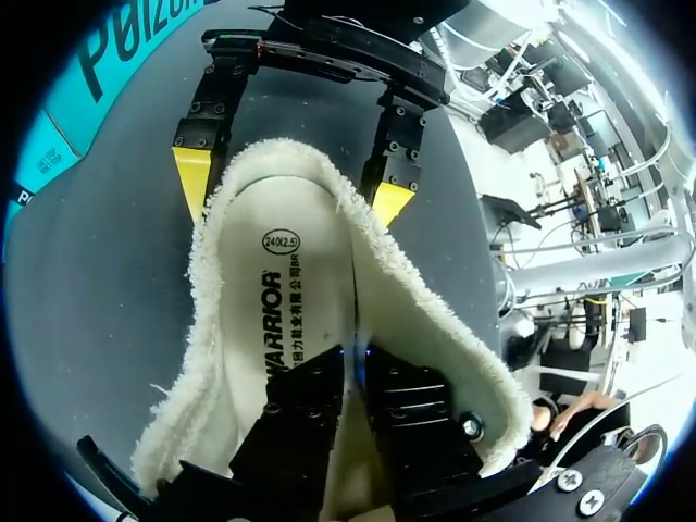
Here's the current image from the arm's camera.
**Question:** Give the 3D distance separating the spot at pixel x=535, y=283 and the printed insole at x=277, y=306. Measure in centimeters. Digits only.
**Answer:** 95.9

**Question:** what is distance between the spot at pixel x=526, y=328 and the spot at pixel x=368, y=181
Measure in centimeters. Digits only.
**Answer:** 116.0

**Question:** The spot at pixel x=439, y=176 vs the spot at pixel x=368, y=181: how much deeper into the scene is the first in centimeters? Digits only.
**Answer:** 7.1

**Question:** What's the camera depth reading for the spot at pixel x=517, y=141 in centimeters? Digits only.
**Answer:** 148.4

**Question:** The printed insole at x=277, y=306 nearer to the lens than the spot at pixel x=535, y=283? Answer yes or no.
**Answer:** Yes.

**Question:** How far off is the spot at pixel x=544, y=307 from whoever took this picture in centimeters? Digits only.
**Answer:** 154.0

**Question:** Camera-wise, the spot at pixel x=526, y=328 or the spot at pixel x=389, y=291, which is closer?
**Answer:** spot at pixel x=389, y=291

